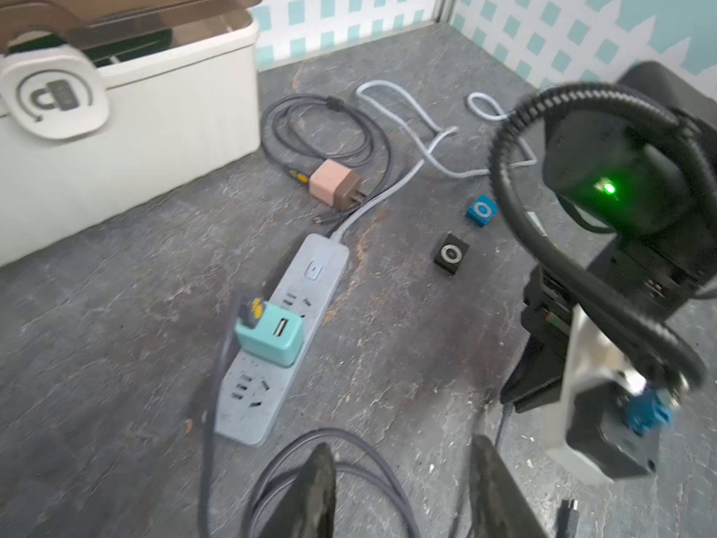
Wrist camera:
Query: how far in front of the tool tip is the pink-and-brown wall charger at (334, 182), along the approach
Result: approx. 31.5 centimetres
Query: Is the closest approach of the TCP's axis to the teal USB charger block at (272, 337) within 5 centimetres? (yes/no)
Result: no
Query: Does the long pale grey-blue power strip at (310, 273) appear on the left or right relative to the tool tip?
Result: left
